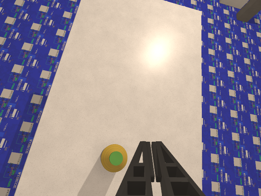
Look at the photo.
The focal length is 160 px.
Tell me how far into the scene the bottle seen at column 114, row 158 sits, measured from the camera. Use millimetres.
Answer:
366 millimetres.
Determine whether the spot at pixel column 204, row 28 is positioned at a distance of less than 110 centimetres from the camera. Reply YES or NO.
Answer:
NO.
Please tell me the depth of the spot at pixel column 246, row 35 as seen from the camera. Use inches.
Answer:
70.3 inches.
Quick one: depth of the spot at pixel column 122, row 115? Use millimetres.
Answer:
548 millimetres.
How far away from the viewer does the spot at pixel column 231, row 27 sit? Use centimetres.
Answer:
177.8 centimetres.
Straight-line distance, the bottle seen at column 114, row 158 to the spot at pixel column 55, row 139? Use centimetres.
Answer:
22.2 centimetres.
